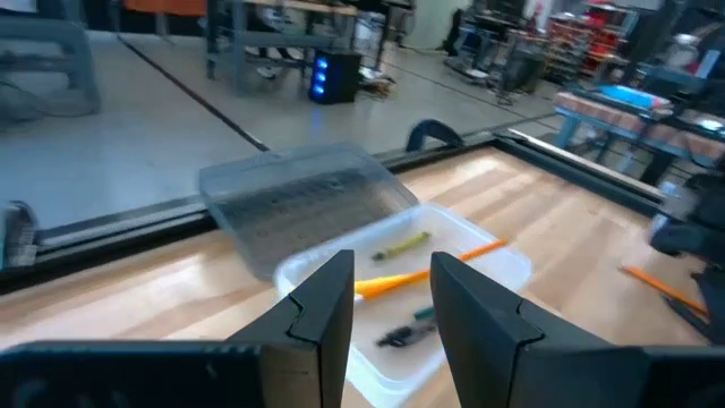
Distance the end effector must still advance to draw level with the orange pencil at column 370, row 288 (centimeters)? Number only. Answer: 18.2
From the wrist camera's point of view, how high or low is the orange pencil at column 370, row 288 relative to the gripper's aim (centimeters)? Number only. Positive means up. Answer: -12.2
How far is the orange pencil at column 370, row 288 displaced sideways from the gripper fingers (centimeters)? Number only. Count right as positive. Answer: -0.5
